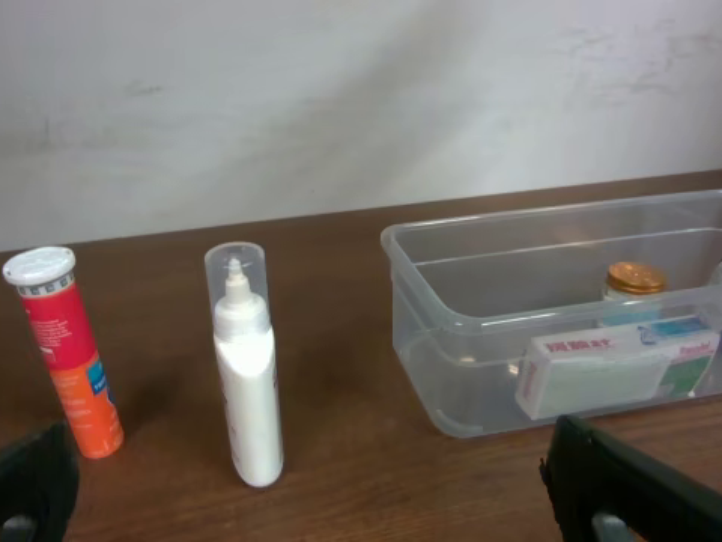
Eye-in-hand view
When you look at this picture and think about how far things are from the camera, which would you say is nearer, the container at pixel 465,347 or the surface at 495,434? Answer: the container at pixel 465,347
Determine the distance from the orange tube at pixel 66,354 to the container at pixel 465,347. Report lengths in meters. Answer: 0.222 m
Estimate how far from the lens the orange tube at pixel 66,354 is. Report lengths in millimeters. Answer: 258 mm
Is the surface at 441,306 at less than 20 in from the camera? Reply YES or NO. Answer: YES
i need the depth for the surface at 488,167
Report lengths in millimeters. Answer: 694 mm
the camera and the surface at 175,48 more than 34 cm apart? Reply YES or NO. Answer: YES
